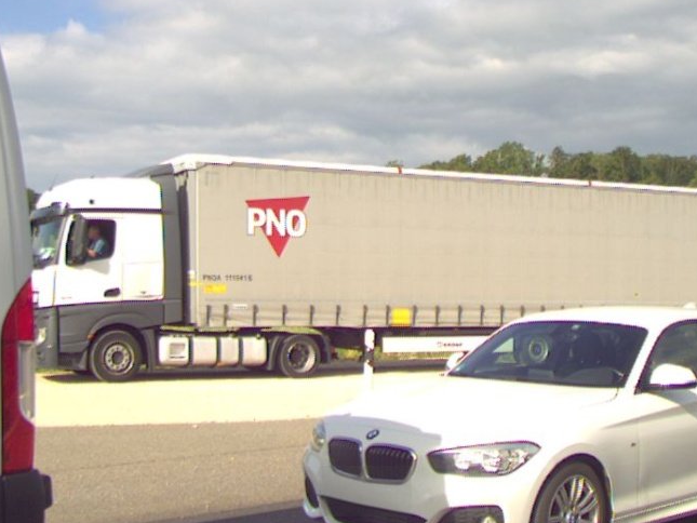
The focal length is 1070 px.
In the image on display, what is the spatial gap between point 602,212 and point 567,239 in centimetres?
113

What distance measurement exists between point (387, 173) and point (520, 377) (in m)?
15.5

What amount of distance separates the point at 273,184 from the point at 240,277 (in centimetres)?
185

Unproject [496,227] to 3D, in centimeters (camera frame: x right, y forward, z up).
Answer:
(313, 2303, 68)

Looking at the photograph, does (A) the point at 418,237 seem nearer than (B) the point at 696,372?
No

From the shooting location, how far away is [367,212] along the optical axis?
70.9 feet

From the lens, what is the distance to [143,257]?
63.8ft

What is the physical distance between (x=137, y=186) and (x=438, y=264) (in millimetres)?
6500

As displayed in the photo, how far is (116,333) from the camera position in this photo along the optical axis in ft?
62.9

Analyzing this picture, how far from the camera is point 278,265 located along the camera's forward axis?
20.7 metres

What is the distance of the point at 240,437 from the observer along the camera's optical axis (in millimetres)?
11239

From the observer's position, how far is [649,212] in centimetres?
2505

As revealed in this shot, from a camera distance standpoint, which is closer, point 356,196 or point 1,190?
point 1,190

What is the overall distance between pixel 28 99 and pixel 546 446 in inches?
133

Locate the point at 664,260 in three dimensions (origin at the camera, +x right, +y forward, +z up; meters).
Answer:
(7.30, 25.21, 0.00)

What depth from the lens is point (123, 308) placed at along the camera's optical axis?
19.2 meters

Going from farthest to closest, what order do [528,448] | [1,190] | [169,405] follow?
1. [169,405]
2. [528,448]
3. [1,190]

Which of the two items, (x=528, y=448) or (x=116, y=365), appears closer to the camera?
(x=528, y=448)

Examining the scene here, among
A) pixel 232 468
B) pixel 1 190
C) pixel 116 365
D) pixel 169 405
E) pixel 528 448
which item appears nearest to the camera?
pixel 1 190

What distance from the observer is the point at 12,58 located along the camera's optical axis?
335 cm

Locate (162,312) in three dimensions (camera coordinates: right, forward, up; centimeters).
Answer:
(-343, 1957, -91)

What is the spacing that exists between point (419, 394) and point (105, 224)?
16.2m

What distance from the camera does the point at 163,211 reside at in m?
19.7
